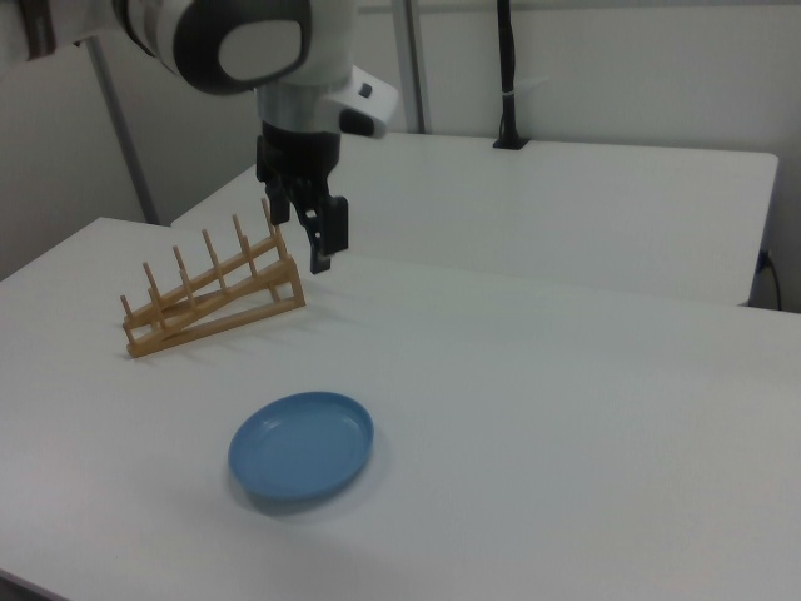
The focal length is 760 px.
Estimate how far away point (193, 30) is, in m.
0.547
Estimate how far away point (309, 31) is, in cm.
61.3
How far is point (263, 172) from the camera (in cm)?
81.5
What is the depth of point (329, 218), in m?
0.726
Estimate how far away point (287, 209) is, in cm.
84.6
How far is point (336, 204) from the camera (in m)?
0.724
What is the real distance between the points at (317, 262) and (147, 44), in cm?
27.6
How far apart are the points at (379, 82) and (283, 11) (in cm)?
15.0
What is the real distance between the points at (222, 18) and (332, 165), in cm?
21.2
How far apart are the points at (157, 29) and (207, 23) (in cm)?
4.5
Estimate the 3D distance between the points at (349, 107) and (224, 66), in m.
0.130
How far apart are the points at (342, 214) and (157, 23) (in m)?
0.244
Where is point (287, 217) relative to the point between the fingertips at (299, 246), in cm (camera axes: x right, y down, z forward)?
-1.7, -3.4, 2.4
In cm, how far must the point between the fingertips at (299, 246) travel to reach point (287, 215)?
4.5
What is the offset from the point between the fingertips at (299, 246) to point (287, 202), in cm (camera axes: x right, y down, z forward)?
-1.5, -4.9, 0.9
